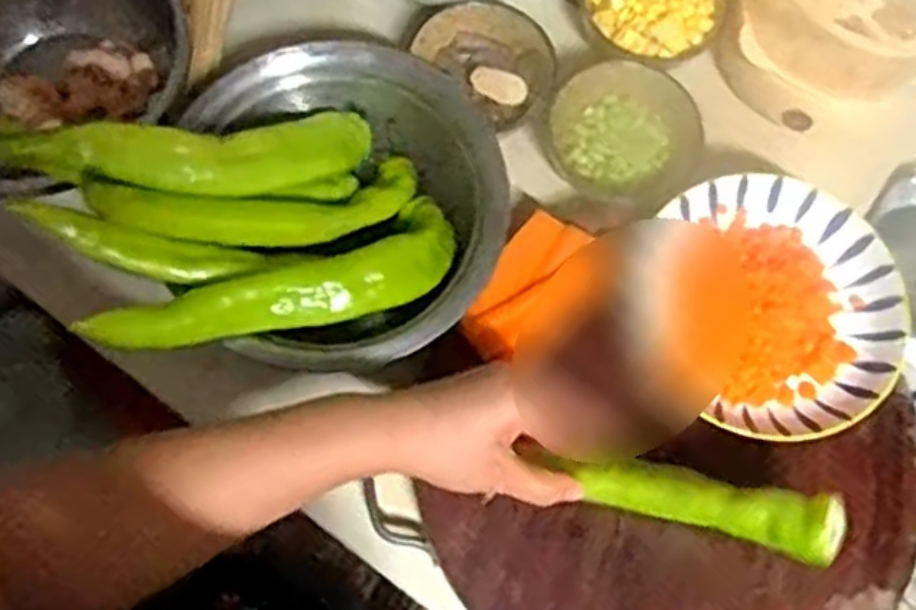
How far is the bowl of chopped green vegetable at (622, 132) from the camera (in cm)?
69.4
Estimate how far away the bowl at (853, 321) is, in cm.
61.4
